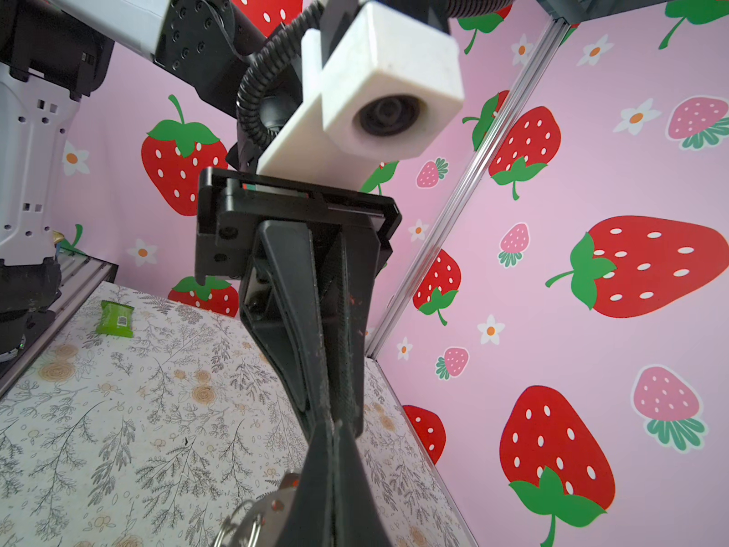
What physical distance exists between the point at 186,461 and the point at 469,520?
1.719ft

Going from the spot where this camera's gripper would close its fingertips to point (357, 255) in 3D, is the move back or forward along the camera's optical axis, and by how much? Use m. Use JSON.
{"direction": "forward", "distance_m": 0.042}

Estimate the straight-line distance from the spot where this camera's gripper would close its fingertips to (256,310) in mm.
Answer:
76

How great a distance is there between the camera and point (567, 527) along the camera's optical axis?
50.0 centimetres

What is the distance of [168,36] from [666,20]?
2.838ft

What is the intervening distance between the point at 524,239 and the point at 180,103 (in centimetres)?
77.8

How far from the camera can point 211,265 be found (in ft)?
0.50

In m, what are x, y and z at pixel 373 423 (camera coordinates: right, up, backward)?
(0.015, -0.307, -0.684)

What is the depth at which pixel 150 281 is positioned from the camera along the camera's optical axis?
691mm

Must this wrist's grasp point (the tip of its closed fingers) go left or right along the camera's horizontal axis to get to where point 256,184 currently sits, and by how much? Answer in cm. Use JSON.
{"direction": "left", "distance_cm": 3.8}

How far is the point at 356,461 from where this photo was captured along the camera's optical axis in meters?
0.08

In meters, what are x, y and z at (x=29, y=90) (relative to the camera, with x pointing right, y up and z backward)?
(-0.333, 0.170, -0.267)

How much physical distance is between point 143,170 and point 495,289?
2.653ft

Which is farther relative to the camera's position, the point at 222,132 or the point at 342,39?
the point at 222,132

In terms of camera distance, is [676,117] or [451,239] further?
[451,239]

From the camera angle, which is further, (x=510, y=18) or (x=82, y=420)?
(x=510, y=18)

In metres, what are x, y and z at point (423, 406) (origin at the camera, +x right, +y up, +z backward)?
(0.141, -0.306, -0.780)

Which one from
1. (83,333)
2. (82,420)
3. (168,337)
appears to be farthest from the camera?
(168,337)

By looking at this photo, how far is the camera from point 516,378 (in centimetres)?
63.1

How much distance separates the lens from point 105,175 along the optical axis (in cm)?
58.2

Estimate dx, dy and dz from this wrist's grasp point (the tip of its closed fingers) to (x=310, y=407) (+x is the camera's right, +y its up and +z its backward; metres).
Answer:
(-0.009, 0.003, -0.017)

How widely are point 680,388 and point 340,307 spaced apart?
21.82 inches

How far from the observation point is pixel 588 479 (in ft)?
1.64

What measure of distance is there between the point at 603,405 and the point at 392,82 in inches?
23.91

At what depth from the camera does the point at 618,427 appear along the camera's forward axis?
0.49 meters

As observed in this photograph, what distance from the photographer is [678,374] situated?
0.46 m

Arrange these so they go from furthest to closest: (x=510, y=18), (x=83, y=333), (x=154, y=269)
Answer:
(x=510, y=18) > (x=154, y=269) > (x=83, y=333)
